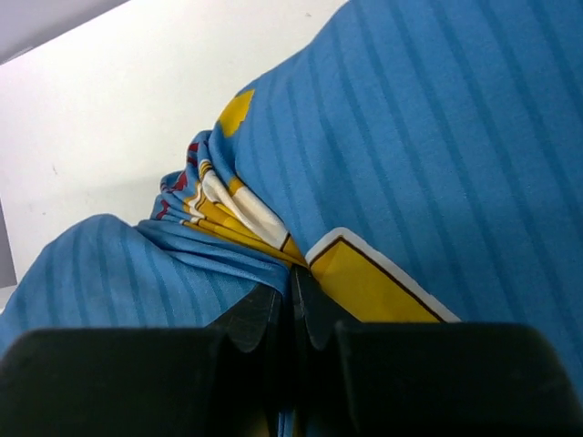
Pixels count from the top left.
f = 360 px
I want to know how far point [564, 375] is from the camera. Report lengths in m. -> Approx. 0.031 metres
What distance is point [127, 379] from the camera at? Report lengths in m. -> Approx. 0.031 metres
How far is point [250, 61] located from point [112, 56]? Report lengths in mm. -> Approx. 219 millimetres
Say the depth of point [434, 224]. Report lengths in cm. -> Approx. 11.4 centimetres
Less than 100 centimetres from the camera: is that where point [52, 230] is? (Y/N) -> Y
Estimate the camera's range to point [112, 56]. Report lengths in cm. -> Approx. 47.1 centimetres
